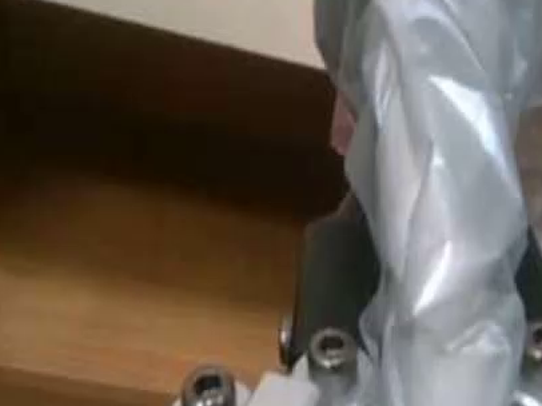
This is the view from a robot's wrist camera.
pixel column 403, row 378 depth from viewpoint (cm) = 9.6
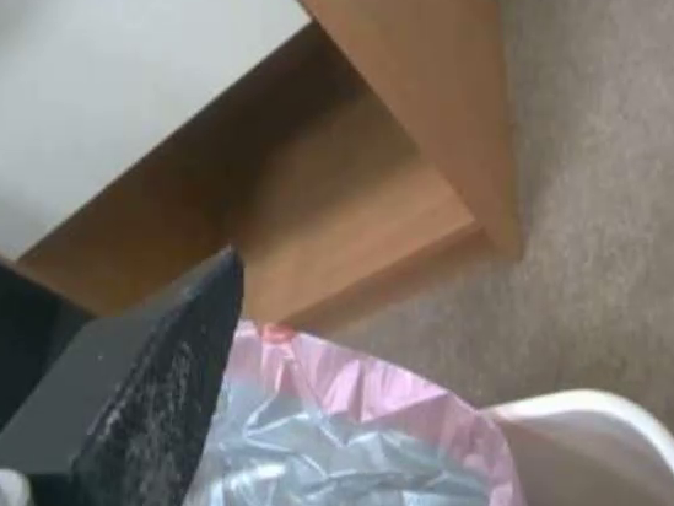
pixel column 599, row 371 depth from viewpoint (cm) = 48.0
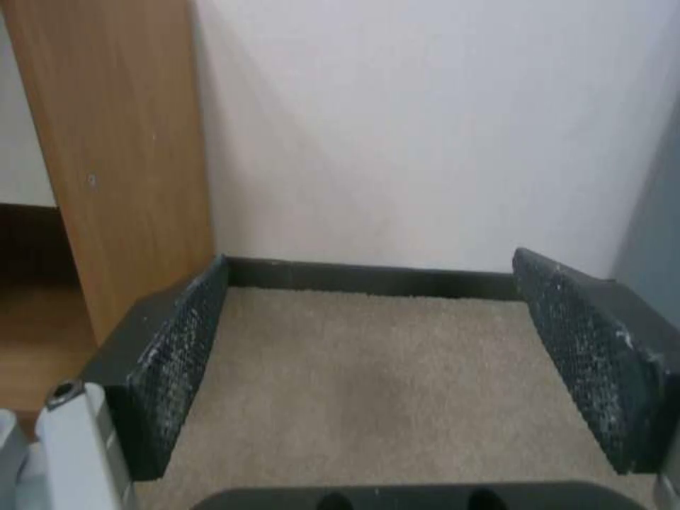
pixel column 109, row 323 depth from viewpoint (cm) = 39.2
